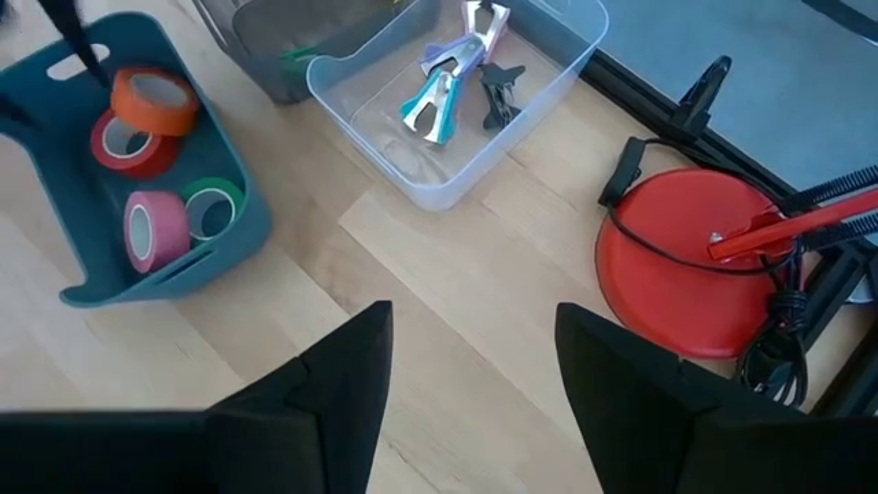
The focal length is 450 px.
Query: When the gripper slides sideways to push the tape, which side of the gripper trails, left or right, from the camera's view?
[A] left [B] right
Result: B
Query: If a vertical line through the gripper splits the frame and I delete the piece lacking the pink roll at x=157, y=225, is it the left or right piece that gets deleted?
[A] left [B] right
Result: B
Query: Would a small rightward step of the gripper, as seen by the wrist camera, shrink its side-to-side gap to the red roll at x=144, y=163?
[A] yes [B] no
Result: B
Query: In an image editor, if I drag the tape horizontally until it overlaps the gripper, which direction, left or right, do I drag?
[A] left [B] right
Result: B
